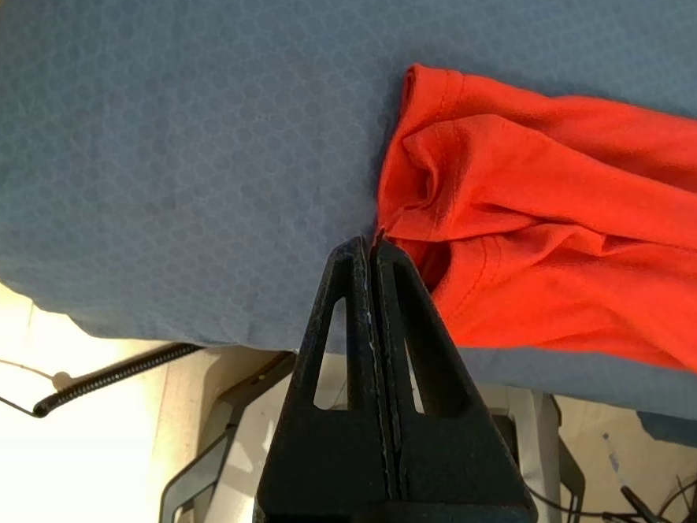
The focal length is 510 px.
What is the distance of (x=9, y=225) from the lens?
0.218 metres

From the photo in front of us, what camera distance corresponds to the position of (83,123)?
20.2 cm

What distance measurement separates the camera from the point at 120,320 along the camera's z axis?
26.3 centimetres

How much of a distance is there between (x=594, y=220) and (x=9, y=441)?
794 mm

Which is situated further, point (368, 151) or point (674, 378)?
point (674, 378)

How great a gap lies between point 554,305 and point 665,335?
64mm

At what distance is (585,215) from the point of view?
0.243 metres

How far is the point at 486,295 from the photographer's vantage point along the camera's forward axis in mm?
243

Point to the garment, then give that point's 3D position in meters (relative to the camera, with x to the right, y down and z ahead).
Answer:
(605, 242), at (0.126, -0.009, 0.258)

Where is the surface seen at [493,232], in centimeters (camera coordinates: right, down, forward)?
(6.3, -1.3, 22.9)

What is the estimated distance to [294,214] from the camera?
0.226 meters

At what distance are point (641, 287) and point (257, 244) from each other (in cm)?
19.1

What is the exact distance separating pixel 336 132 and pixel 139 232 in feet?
0.314

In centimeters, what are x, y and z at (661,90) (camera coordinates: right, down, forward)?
(16.1, -8.8, 27.2)

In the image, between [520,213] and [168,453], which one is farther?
[168,453]

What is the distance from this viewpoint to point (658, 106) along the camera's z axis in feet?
0.891

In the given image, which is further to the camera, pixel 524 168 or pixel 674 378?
pixel 674 378

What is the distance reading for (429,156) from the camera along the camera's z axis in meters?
0.212
